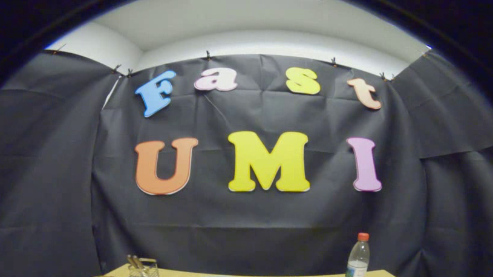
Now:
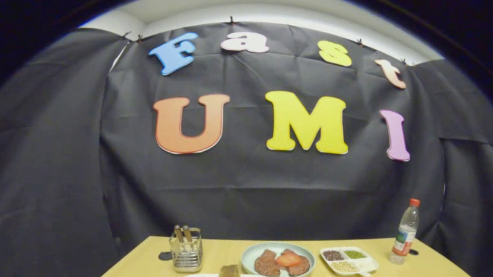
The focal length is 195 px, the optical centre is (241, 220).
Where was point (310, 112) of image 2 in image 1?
[270, 150]
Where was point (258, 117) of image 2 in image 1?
[222, 159]
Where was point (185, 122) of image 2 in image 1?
[159, 165]
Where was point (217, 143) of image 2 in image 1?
[185, 185]
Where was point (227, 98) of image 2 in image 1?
[196, 142]
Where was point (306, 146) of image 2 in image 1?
[266, 185]
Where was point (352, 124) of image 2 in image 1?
[315, 158]
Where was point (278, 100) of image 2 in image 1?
[240, 142]
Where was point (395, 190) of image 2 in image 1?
[367, 223]
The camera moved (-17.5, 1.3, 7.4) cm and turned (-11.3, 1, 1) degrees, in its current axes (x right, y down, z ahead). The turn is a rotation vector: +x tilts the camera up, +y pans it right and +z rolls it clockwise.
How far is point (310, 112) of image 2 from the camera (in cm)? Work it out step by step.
Same point in image 1: (270, 150)
Lens distortion: too large to triangulate
Estimated depth ~ 65.1 cm
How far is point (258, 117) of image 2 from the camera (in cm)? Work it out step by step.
Same point in image 1: (222, 159)
Lens distortion: too large to triangulate
Estimated depth ~ 67.1 cm
